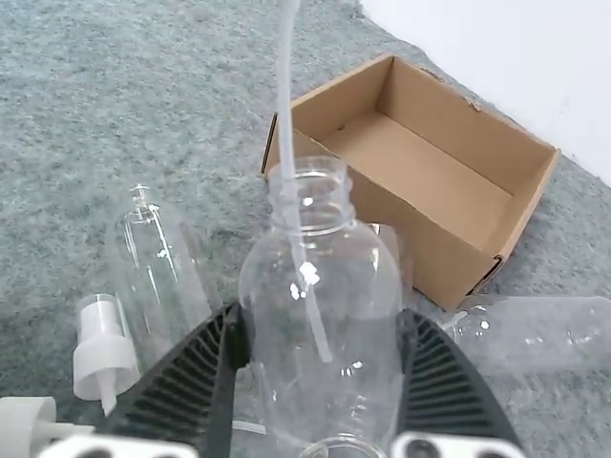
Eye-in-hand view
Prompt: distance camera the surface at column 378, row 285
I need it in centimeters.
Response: 11.7 centimeters

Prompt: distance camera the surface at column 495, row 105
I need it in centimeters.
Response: 44.6 centimeters

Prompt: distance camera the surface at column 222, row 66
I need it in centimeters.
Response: 35.8 centimeters

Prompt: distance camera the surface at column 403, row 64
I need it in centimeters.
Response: 34.4 centimeters

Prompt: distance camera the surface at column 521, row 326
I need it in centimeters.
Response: 26.0 centimeters

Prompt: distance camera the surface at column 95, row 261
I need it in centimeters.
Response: 21.3 centimeters

